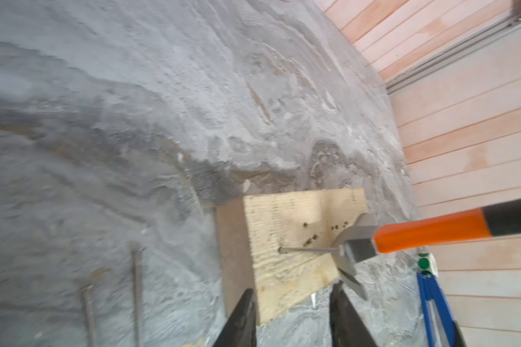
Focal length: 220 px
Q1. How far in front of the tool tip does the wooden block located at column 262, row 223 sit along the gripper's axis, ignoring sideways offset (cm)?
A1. 6.2 cm

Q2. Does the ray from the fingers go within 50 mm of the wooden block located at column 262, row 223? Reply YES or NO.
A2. YES

